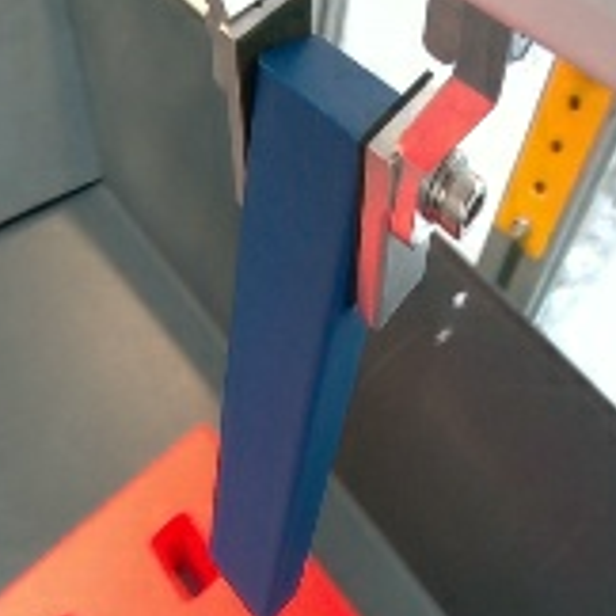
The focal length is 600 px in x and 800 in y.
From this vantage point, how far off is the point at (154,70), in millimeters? 466
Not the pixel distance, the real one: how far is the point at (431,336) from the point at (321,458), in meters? 0.190
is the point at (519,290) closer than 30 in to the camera yes
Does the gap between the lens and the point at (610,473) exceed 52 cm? no
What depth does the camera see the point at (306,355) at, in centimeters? 14.7
